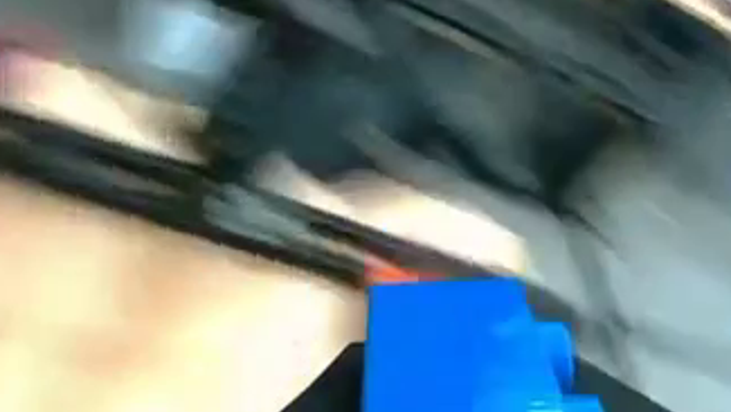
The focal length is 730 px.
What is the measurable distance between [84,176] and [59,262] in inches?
3.53

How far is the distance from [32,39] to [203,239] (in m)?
0.252

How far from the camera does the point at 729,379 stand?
247.4cm

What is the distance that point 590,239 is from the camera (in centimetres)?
273.4

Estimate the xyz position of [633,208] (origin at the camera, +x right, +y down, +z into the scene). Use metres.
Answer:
(1.165, 0.011, 3.094)

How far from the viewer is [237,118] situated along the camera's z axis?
1.990 feet

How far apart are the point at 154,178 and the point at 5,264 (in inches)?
5.90

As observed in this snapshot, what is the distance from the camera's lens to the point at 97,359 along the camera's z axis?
53.1 centimetres

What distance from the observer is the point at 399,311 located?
88mm

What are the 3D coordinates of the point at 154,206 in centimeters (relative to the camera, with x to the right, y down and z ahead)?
(-18.5, 0.1, 65.1)

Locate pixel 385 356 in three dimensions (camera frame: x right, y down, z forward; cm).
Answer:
(0.2, 1.7, 7.9)

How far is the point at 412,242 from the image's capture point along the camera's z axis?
768mm

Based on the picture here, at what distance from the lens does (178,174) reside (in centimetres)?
67.7

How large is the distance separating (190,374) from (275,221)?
188mm

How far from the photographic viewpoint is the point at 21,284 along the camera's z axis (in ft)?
1.795

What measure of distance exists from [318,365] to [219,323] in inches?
3.57

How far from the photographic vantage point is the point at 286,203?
71.6 cm
